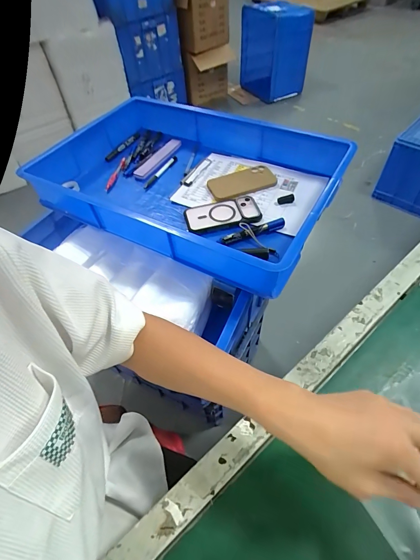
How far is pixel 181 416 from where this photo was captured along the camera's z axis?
114.2cm

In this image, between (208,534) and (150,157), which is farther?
(150,157)

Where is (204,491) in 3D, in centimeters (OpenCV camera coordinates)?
(-0.7, 25.8, 38.4)

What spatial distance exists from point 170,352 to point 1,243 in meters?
0.199

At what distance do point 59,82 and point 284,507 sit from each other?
233.1 cm

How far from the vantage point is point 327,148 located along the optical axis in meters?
0.684

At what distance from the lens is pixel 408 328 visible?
1.691ft

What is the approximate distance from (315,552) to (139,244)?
1.737 feet

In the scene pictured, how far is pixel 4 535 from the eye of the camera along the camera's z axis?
23.0cm

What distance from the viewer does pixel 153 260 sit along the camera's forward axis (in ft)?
1.927

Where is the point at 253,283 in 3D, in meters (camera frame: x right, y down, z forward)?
(0.071, 0.006, 0.514)

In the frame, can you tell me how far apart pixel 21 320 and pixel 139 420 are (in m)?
0.309

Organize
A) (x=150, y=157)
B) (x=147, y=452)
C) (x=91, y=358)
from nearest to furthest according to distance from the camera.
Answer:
(x=91, y=358) < (x=147, y=452) < (x=150, y=157)

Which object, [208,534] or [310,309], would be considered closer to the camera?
[208,534]

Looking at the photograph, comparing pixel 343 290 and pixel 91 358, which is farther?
pixel 343 290

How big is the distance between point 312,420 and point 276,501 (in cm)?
17.0

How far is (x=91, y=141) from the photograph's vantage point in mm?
816

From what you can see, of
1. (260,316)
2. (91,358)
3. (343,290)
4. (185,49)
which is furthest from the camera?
(185,49)

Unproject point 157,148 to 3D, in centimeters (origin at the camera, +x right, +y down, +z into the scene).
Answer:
(-13.7, -34.2, 81.9)

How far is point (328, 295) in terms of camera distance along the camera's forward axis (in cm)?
183.2

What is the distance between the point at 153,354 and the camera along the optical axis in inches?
14.46

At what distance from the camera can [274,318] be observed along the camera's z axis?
2048mm

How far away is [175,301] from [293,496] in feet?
1.060
